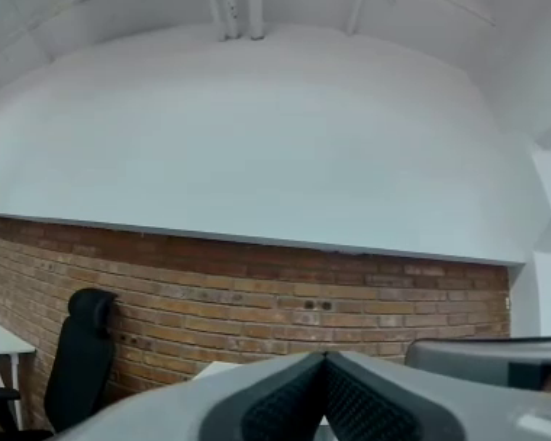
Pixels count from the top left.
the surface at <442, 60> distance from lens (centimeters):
129.8
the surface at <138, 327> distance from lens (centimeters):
82.1
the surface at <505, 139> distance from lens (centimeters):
94.6
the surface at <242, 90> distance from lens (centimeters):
109.3
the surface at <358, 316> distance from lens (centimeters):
78.5
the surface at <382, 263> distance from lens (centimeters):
86.3
